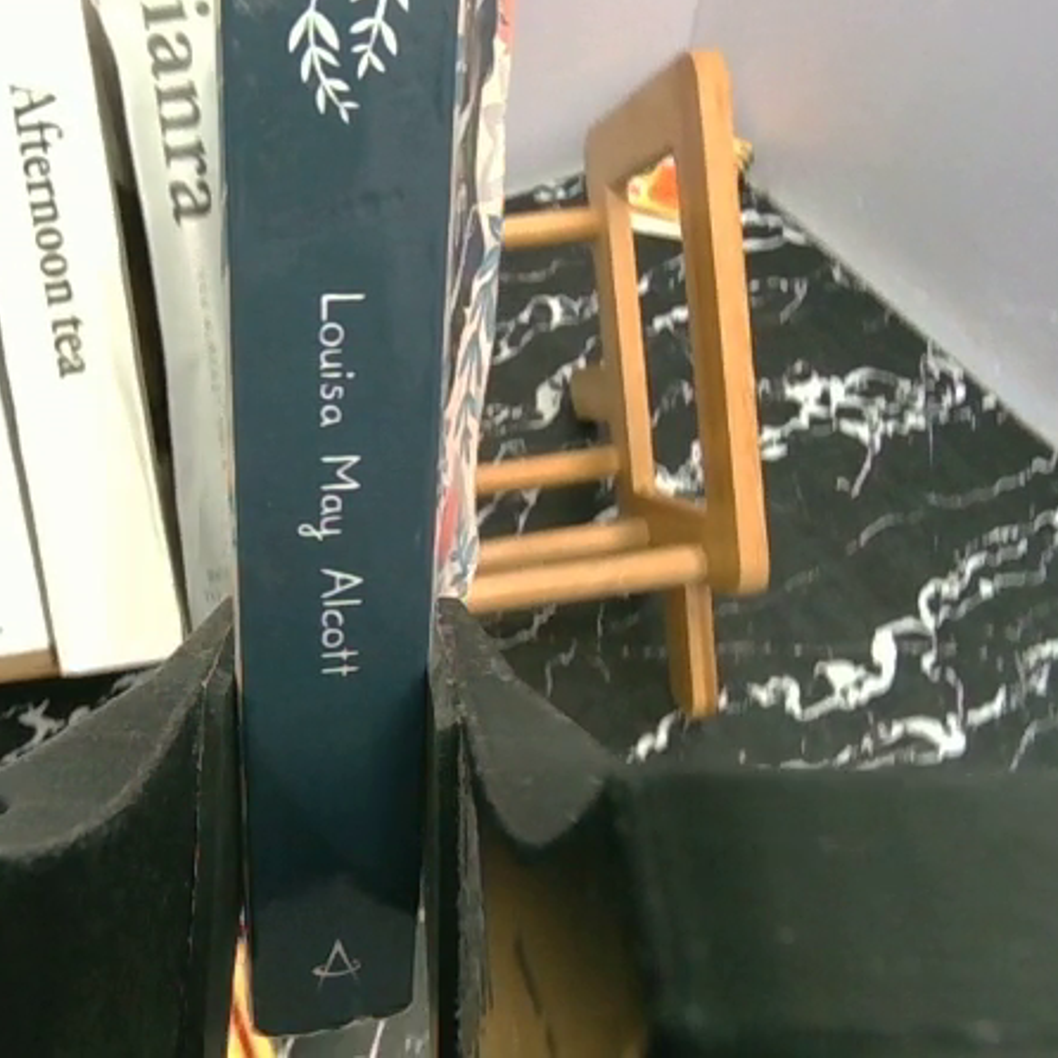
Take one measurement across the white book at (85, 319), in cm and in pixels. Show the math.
Real size ≈ 4.2 cm
Edges: (0, 334), (133, 311)
Size in pixels = sqrt((133 - 0)^2 + (334 - 311)^2) = 135 px
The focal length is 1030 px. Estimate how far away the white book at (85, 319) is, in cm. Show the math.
Distance = focal length * real size / size in pixels = 1030 * 4.2 / 135 = 32.0 cm
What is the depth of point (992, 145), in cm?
56.9
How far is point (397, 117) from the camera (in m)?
0.092
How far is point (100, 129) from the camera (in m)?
0.323
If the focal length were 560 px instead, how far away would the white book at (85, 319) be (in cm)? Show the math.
Distance = focal length * real size / size in pixels = 560 * 4.2 / 135 = 17.4 cm
